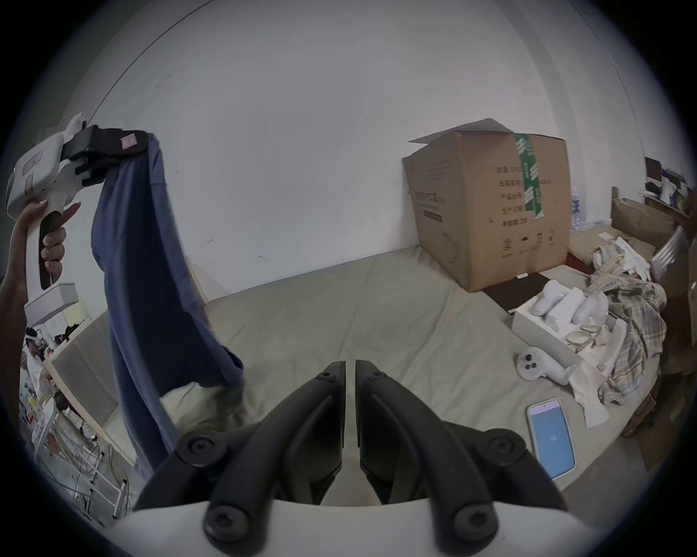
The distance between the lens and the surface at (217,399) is 44cm.
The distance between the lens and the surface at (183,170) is 95cm.
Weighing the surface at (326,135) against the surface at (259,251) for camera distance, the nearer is the surface at (326,135).
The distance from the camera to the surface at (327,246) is 118cm.
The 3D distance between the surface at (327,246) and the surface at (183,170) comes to 113cm.
